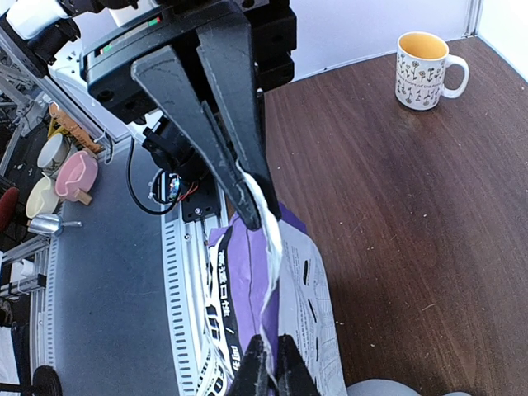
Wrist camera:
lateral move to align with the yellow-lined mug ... Right: 24.1 centimeters.
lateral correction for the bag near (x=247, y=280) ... Left.
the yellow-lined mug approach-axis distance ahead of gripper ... 34.9 centimeters.
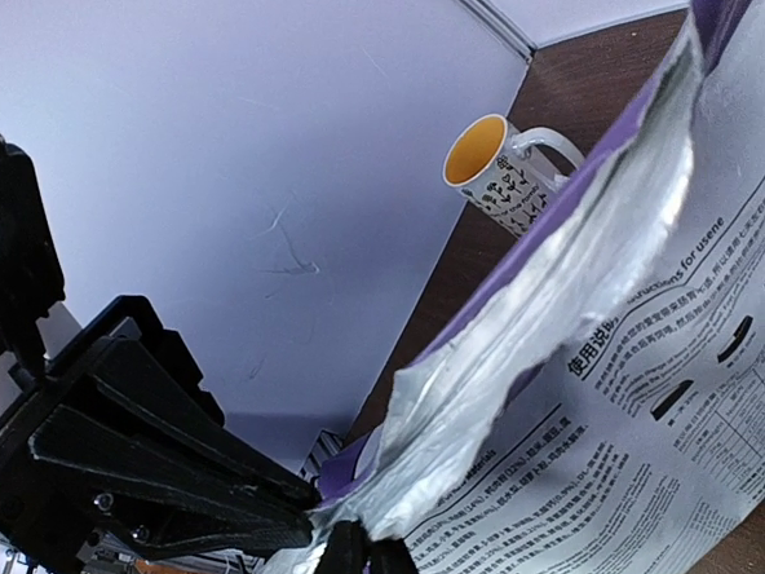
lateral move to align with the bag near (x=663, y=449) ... Right: 11.2 centimeters.
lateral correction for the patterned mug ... Right.
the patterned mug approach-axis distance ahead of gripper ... 32.8 centimeters.
